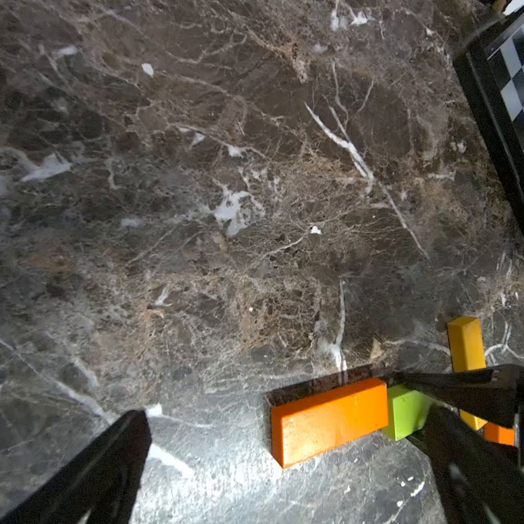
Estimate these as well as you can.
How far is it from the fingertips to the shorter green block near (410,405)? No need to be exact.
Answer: 17 cm.
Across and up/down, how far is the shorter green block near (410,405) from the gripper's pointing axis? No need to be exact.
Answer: Right 10 cm, down 11 cm.
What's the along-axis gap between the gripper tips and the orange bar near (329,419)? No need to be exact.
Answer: 6 cm.
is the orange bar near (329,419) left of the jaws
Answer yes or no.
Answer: No.
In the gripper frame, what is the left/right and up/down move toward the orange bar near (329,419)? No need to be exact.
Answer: Right 3 cm, down 9 cm.
